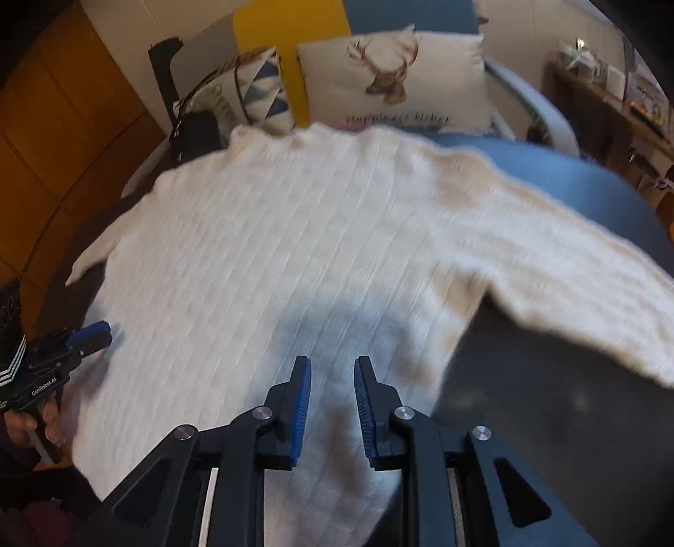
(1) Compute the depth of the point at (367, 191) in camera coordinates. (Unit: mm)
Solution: about 222 millimeters
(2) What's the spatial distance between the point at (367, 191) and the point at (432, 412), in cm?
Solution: about 18.7 centimeters
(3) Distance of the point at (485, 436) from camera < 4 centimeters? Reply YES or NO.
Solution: NO
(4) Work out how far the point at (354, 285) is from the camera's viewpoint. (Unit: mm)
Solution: about 182 millimeters
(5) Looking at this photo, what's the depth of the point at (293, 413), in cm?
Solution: about 7.6 centimeters
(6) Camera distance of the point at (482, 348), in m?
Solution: about 0.141 meters
